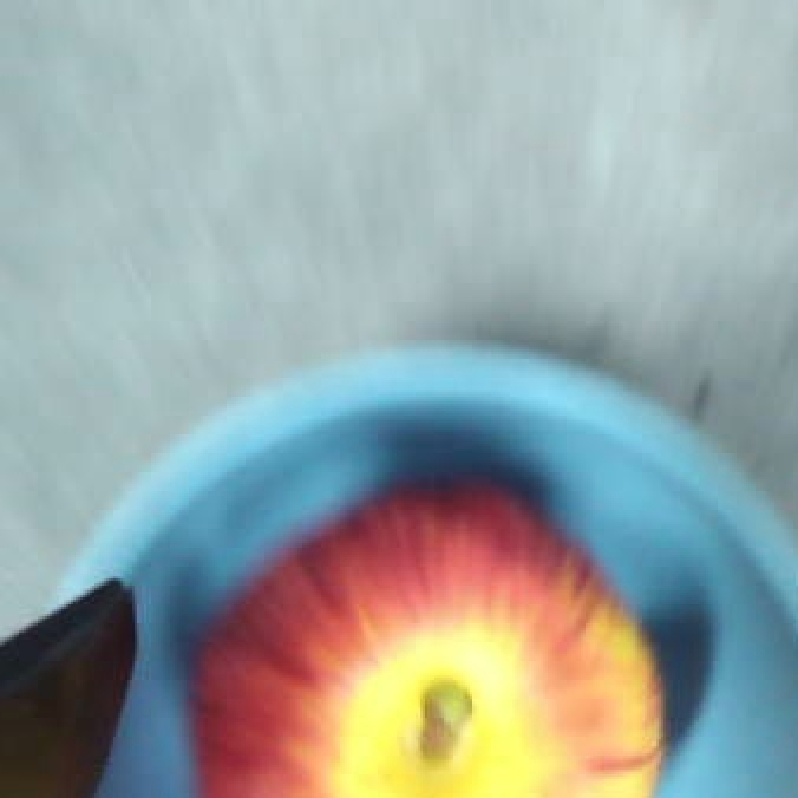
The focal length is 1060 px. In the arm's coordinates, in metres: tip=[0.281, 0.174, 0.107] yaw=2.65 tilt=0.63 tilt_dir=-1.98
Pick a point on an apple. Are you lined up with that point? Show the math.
Apple: at (435, 740)
Going straight down, the gripper lands at: (487, 614)
Error right in the picture ≈ -0.007 m
Error up in the picture ≈ -0.016 m
Picture right, in the arm's axes = (cos(yaw), sin(yaw)) = (cos(2.65), sin(2.65)) = (-0.882, 0.472)
Picture up, in the arm's axes = (-sin(yaw), cos(yaw)) = (-0.472, -0.882)
Move = error right · picture right + error up · picture up = -0.007 · (-0.882, 0.472) + (-0.016) · (-0.472, -0.882) = (0.014, 0.011) m
Target = tip + move = (0.281, 0.174) + (0.014, 0.011) = (0.295, 0.185) m
Length of the move = √(0.014² + 0.011²) = 0.018 m
Lined up (within 0.02 m)? 0.018 < 0.02, so yes
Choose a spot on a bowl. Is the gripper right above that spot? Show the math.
Bowl: at (737, 619)
Going straight down, the gripper lands at: (487, 614)
Error right in the picture ≈ 0.039 m
Error up in the picture ≈ 0.001 m
Picture right, in the arm's axes = (cos(yaw), sin(yaw)) = (cos(2.65), sin(2.65)) = (-0.882, 0.472)
Picture up, in the arm's axes = (-sin(yaw), cos(yaw)) = (-0.472, -0.882)
Move = error right · picture right + error up · picture up = 0.039 · (-0.882, 0.472) + 0.001 · (-0.472, -0.882) = (-0.035, 0.018) m
Target = tip + move = (0.281, 0.174) + (-0.035, 0.018) = (0.246, 0.192) m
Length of the move = √((-0.035)² + 0.018²) = 0.039 m
Lined up (within 0.02 m)? 0.039 ≥ 0.02, so no
